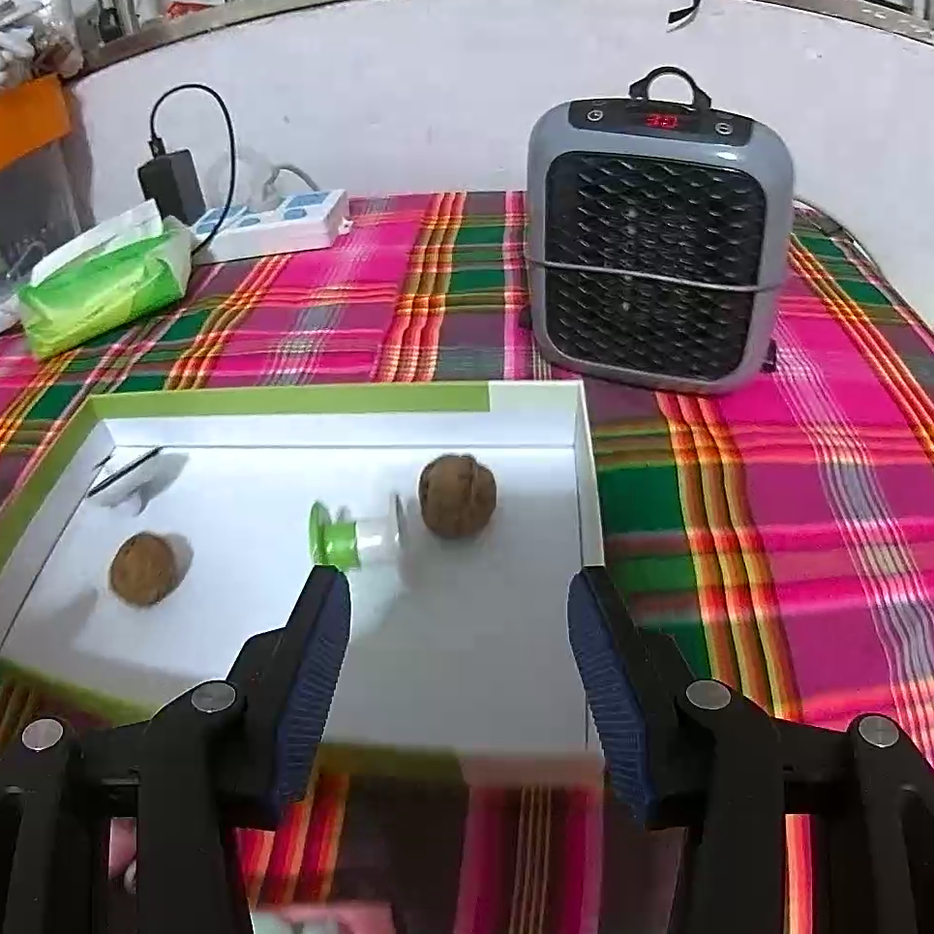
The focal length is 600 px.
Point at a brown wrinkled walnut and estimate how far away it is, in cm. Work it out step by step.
Pixel: (455, 483)
Opposite edges: (457, 455), (457, 538)
Span in pixels = 538 - 455 = 83 px
Real span: about 3.0 cm
Depth = focal length * real span / span in pixels = 600 * 3.0 / 83 = 21.7 cm
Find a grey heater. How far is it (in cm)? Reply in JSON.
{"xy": [659, 208], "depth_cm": 21.7}
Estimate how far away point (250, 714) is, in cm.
7.4
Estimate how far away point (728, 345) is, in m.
0.238
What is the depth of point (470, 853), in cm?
13.7
